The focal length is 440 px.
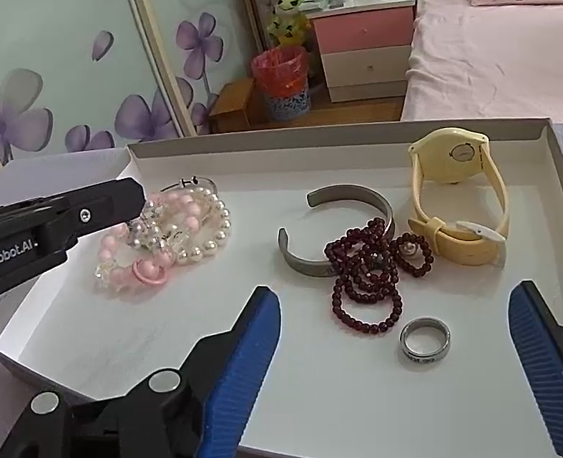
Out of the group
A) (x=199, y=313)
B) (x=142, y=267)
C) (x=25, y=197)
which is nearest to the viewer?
(x=199, y=313)

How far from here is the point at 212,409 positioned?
7.9 centimetres

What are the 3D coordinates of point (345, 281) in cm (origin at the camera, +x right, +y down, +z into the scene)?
(3.1, 2.6, 21.7)

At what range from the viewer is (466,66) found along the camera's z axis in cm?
101.8

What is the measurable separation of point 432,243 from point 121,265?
0.205 m

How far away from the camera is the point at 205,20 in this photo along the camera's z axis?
5.789 feet

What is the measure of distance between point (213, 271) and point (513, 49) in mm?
1141

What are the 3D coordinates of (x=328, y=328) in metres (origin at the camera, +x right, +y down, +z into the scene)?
(0.021, 0.048, 0.207)

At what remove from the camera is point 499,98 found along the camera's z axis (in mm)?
865

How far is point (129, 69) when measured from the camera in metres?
1.416

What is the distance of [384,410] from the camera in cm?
16.7

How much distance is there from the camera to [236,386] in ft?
0.297

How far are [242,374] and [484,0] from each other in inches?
65.13

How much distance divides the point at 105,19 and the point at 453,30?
3.789 ft

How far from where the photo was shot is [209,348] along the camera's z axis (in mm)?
95

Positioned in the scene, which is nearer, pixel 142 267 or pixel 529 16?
pixel 142 267

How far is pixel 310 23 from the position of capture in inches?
69.73

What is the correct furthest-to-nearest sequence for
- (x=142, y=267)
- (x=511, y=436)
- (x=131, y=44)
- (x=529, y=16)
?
(x=131, y=44) > (x=529, y=16) > (x=142, y=267) > (x=511, y=436)

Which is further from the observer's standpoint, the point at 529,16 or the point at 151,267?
the point at 529,16

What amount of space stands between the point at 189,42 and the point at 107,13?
1.490 ft

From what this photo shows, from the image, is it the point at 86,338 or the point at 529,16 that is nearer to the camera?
the point at 86,338

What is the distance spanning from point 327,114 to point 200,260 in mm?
1736

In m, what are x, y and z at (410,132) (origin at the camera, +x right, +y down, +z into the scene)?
(0.081, -0.061, 0.265)
